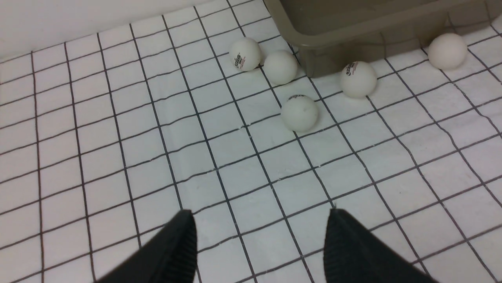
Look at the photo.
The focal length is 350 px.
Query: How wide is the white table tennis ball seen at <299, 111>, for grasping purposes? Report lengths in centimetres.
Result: 3.8 centimetres
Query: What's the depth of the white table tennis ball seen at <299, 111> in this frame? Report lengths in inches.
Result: 14.6 inches
